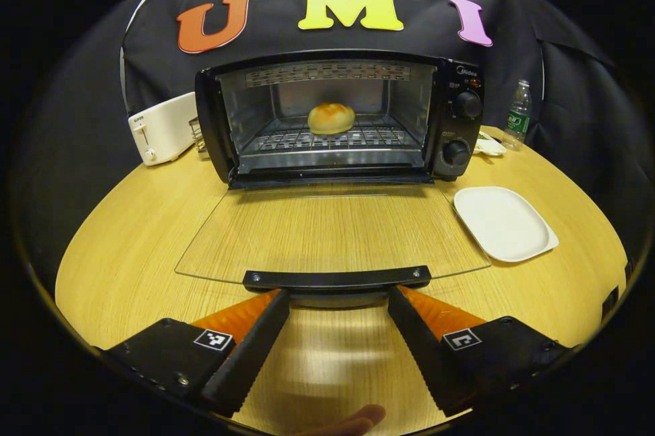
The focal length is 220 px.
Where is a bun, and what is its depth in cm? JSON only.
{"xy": [330, 117], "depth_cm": 28.1}
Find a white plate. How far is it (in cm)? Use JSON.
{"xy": [506, 221], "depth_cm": 21.0}
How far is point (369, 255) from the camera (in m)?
0.20
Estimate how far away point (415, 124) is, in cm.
26.0
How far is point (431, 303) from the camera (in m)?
0.11
